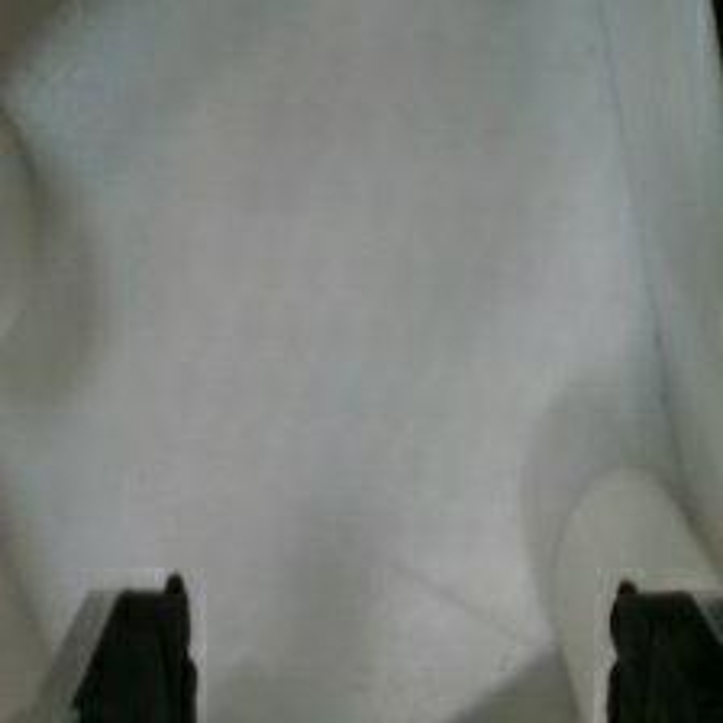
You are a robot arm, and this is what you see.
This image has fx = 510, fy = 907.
- From this vantage point, how far off is the surface at (x=498, y=172) (cm)? A rough figure will do.
= 12
- How far is it from the surface at (x=101, y=114) over to the surface at (x=498, y=172) (cm)? A rough figure will do.
= 9
- Looking at this photo, what's the depth of the surface at (x=101, y=114) (cm)? A rough figure will do.
= 11
- Of the surface at (x=401, y=669) and the surface at (x=195, y=72), which sits deeper in the scene?
= surface at (x=401, y=669)
- distance camera the surface at (x=298, y=385)
I need it in cm. A rough figure will do.
= 12
